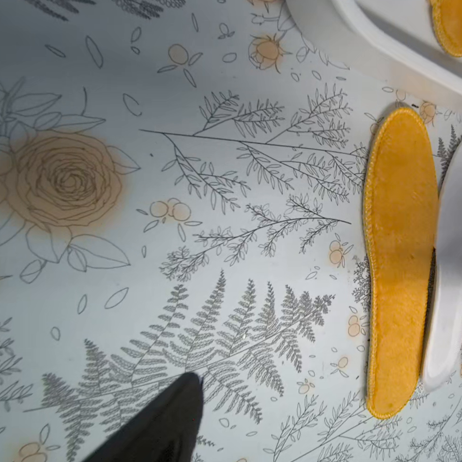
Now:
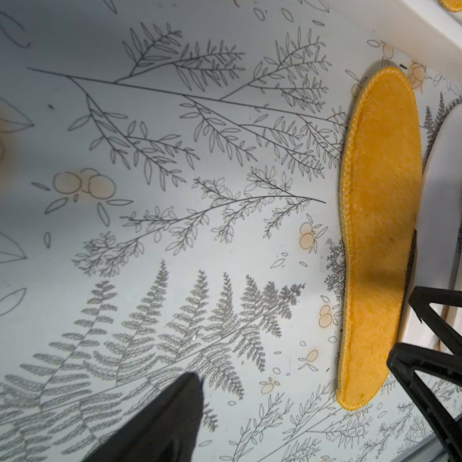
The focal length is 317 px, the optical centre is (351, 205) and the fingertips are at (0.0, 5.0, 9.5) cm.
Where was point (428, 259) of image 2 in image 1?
[449, 276]
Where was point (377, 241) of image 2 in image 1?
[398, 258]
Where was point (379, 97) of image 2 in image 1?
[394, 133]
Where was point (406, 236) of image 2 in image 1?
[425, 254]
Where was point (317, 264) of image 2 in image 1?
[345, 278]
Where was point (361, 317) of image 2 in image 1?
[386, 328]
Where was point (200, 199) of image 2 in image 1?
[250, 220]
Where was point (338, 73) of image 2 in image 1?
[359, 116]
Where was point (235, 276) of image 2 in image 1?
[277, 285]
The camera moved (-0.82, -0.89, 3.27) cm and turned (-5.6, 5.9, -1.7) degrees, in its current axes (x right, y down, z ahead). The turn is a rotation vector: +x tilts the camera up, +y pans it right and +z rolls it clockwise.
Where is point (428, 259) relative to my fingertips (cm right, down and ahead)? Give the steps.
In image 1: (449, 276)
Lens distortion: small
Corrected for the turn = (449, 276) rotated by (5.6, -5.9, 1.7) degrees = (411, 245)
Disparity in x = 411 - 428 = -17 px
Pixels from centre = 411 - 351 = 60 px
Depth = (focal length · move right - pixels from centre · move ahead) / disparity = (317 · (-0.82) - 60 · 3.27) / (-17) = (-259.94 - 196.2) / (-17) = -456.14 / (-17) = 26.8 cm
Right of the camera ≈ 6.5 cm
Down from the camera ≈ 4.2 cm
From the fingertips = (right, down, depth) - fingertips = (6.5, 4.2, 26.8) - (0.0, 5.0, 9.5) = (6.5, -0.8, 17.3) cm
If I closed now, would that point be between the fingertips? no
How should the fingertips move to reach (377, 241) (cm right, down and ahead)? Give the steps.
In image 1: (398, 258)
Lens distortion: small, but non-square pixels can throw off triangulation
Depth by eye ≈ 22.8 cm
Right of the camera ≈ 1.9 cm
Down from the camera ≈ 2.4 cm
From the fingertips = (right, down, depth) - fingertips = (1.9, 2.4, 22.8) - (0.0, 5.0, 9.5) = (1.9, -2.6, 13.3) cm
If I closed now, would that point be between the fingertips? no
